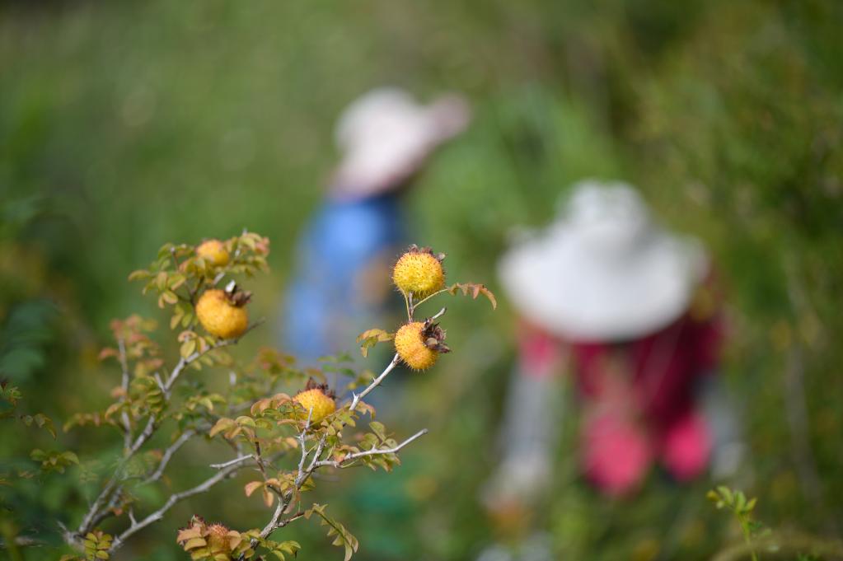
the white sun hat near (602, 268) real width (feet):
1
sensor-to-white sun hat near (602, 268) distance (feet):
6
